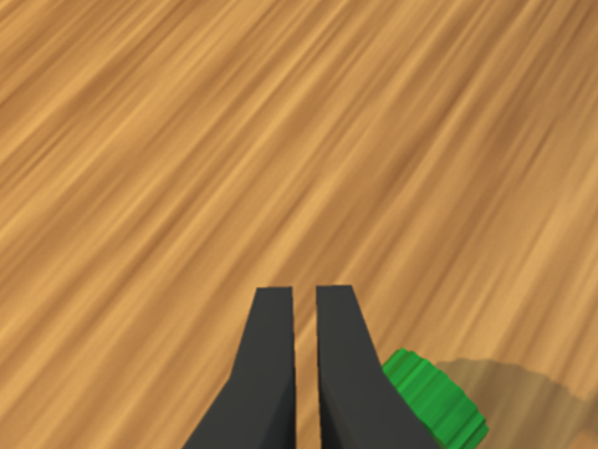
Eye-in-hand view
Please identify which of the point at x=183, y=296 and the bolt @ x=435, y=406 is nearest the camera. the bolt @ x=435, y=406
Please identify which of the point at x=492, y=3 and the point at x=316, y=403 is nearest the camera. the point at x=316, y=403
Please identify which of the point at x=566, y=255 and the point at x=174, y=88 is nearest the camera. the point at x=566, y=255
What is the depth value of the point at x=593, y=148? 170 millimetres
I'm checking: the point at x=205, y=161 further than 90 millimetres from the camera? (Y/N) Y
How far apart are the bolt @ x=435, y=406 and the point at x=492, y=3 in real space, point to point? 129 millimetres
